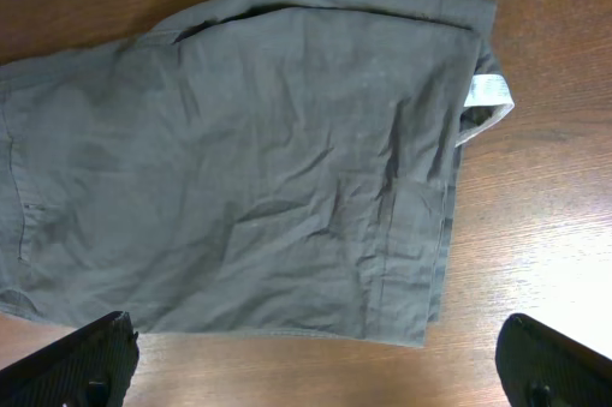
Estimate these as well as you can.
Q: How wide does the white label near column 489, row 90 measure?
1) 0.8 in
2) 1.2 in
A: 2
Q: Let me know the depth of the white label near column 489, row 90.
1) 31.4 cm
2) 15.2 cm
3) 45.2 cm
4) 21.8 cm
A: 1
